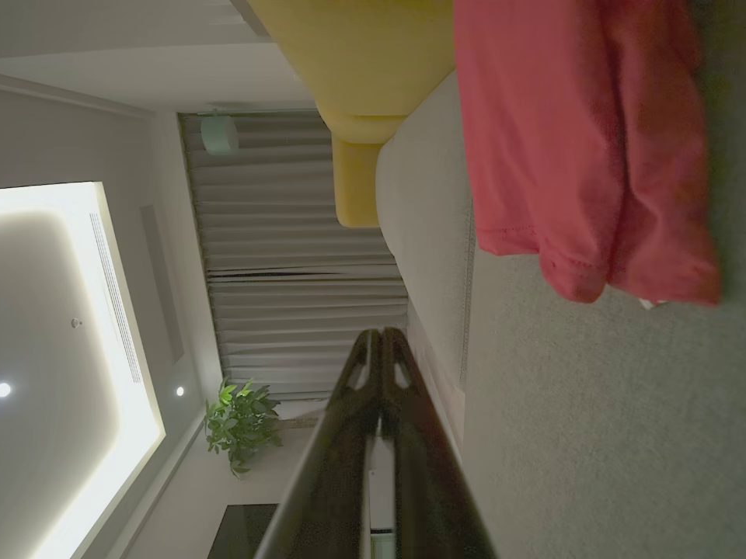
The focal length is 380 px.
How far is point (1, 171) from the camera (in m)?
1.911
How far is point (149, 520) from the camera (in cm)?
286.7
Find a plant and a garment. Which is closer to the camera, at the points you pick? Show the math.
Plant: pixel (240, 416), depth ≈ 336.3 cm
Garment: pixel (582, 103), depth ≈ 12.5 cm
Comparison: 12.5 < 336.3
Closer to the camera: garment
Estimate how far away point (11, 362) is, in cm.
215.8
